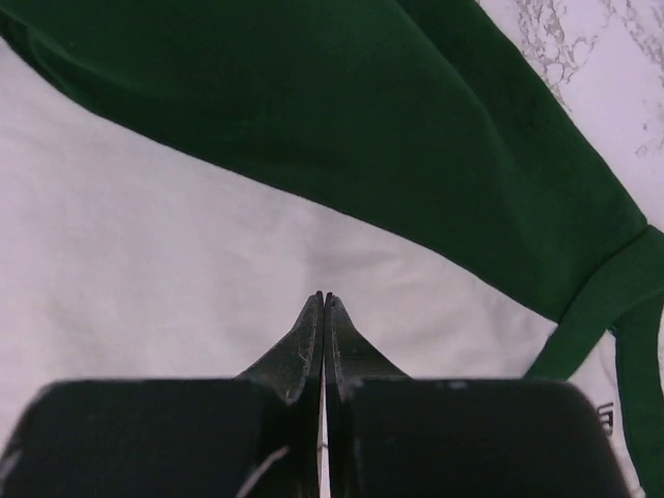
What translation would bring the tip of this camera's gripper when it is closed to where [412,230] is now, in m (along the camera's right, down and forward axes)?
(0.039, -0.029, 0.032)

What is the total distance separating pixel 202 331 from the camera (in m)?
0.175

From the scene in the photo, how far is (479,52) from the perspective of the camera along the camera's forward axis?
0.173 metres

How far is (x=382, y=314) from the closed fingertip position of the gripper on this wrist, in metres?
0.045

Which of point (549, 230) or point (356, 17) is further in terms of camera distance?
point (549, 230)

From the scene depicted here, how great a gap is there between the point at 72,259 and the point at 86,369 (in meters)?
0.047

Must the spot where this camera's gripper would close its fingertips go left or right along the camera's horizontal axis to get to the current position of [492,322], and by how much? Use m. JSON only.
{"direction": "right", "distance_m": 0.079}

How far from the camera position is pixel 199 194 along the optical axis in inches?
6.71

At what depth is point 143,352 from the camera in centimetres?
17.3

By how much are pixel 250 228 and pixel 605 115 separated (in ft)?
0.578

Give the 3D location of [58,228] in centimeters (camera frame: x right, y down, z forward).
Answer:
(-11.1, -0.9, 16.4)

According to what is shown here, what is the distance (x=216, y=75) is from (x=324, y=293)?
0.325 ft

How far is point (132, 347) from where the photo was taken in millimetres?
172

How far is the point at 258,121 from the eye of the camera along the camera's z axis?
0.545 feet

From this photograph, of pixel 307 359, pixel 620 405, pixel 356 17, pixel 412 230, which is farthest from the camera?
pixel 620 405

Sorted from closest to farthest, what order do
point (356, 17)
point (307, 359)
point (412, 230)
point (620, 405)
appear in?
point (307, 359), point (356, 17), point (412, 230), point (620, 405)

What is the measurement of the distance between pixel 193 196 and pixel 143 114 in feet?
0.121

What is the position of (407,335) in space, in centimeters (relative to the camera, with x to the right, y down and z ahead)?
(3.6, 4.0, 18.8)

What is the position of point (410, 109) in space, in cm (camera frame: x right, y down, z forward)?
(3.4, -6.0, 17.2)

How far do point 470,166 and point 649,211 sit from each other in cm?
10.1

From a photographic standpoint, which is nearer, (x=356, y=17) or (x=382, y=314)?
(x=356, y=17)

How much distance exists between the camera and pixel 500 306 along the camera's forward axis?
19.3cm

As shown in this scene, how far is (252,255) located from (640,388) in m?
0.207

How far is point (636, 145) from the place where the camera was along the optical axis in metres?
0.196

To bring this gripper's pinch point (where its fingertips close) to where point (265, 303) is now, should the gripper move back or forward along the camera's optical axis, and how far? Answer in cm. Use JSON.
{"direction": "forward", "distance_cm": 2.9}

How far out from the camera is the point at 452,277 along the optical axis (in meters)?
0.188

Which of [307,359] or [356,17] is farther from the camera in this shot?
[356,17]
